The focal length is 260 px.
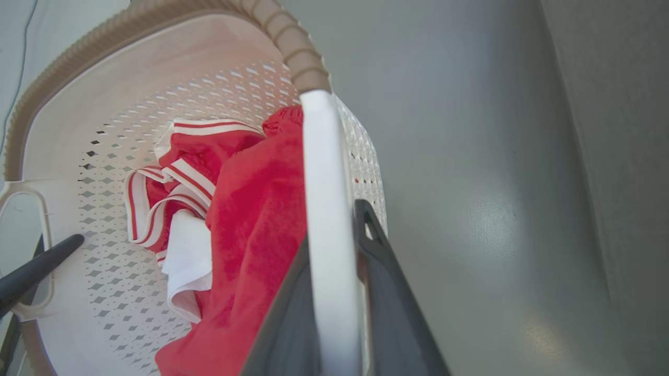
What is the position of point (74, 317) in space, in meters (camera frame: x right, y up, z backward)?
(-0.222, -0.111, -0.204)

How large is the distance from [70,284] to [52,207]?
0.070 metres

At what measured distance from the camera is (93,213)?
23.4 cm

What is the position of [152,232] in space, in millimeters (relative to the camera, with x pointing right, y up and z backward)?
(-177, -44, -244)

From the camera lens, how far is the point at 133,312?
0.750ft

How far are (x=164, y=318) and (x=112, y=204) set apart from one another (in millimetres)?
121

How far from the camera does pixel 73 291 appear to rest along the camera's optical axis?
0.695 feet

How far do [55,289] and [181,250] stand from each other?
0.113 meters

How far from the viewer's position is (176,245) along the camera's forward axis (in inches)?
8.55

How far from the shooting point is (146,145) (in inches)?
9.44

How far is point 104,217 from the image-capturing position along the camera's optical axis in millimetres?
239

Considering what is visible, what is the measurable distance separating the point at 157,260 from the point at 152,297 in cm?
3.4

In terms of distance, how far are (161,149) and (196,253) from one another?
10.9cm

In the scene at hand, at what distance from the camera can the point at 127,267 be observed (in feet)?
0.789

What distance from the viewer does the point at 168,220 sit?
0.805 ft

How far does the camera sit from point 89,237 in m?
0.229

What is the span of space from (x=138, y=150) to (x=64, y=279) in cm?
12.9

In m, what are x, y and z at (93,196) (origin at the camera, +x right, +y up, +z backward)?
(-0.229, -0.008, -0.234)
